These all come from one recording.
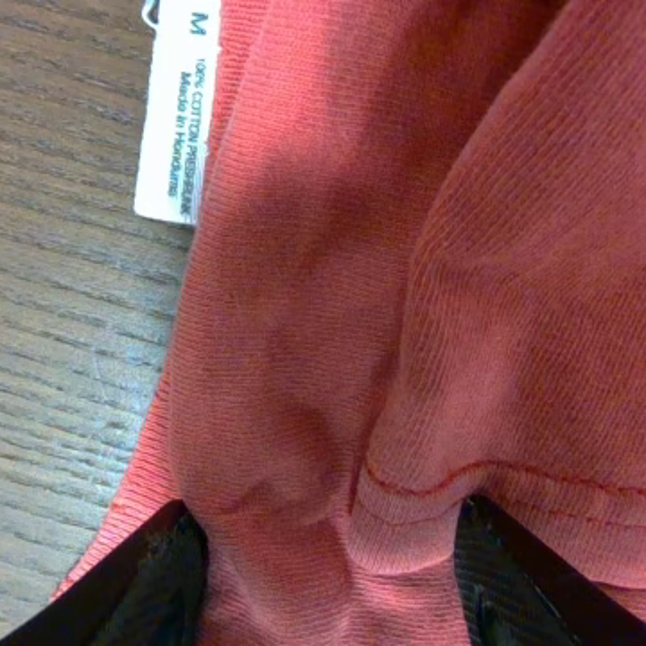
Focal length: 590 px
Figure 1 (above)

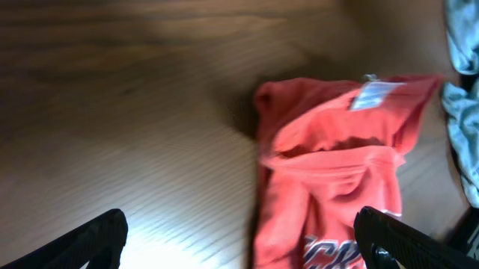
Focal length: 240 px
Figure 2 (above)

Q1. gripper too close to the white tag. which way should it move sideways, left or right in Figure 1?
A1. Right

